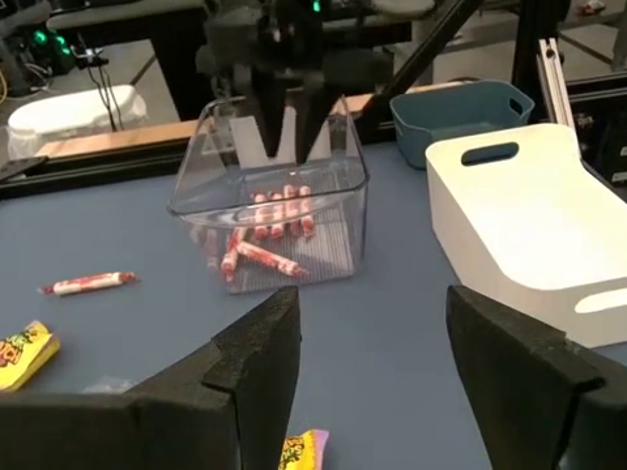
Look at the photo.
> If someone looked at this image through the back of the sheet, on which side of the striped pink-red candy roll located at (251, 252) would they see the yellow packet located at (8, 364), right or left?
Right.
> If someone named the wrong side of the striped pink-red candy roll located at (251, 252) for the yellow packet located at (8, 364) from the camera's view, which side would the error say: left or right?
Right.
